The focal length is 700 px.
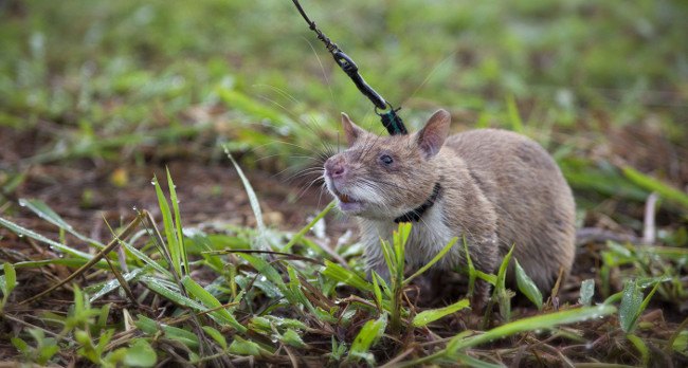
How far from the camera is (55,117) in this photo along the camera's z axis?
16.5 feet

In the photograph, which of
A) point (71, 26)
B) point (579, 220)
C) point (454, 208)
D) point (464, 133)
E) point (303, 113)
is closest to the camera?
point (454, 208)

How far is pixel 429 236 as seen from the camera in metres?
2.82

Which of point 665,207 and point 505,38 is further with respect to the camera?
point 505,38

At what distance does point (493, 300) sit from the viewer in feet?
8.48

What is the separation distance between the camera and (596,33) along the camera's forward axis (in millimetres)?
7328

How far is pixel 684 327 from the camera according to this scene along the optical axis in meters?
2.56

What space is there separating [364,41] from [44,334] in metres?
5.08

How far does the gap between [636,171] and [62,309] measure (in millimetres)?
3536

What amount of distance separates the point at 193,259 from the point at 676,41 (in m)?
5.90

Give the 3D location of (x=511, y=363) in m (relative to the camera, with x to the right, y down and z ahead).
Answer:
(0.57, 0.61, 2.36)

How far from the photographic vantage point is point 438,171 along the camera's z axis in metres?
2.87

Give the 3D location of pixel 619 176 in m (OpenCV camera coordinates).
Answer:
(1.76, -0.05, 4.45)

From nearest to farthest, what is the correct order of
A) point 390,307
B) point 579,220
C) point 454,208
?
point 390,307, point 454,208, point 579,220

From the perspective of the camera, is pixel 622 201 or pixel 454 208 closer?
pixel 454 208

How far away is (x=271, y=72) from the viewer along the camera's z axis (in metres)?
6.03

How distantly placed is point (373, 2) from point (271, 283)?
5.41 m

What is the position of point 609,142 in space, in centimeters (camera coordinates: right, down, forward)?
(194, -31, 509)

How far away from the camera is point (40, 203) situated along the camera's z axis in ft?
9.79

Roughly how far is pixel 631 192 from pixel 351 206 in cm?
240

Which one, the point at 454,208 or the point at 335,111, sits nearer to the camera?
the point at 454,208

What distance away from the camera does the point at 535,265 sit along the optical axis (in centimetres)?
322

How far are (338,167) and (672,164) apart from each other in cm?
321
